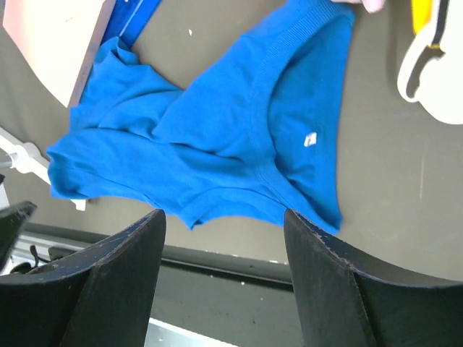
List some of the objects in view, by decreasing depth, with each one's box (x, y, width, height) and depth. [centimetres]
1. white plastic stand: [0, 127, 86, 84]; 54.4 cm
2. cardboard box: [3, 0, 113, 107]; 40.1 cm
3. blue cloth: [102, 0, 59, 48]; 37.2 cm
4. blue cloth: [47, 0, 307, 233]; 32.5 cm

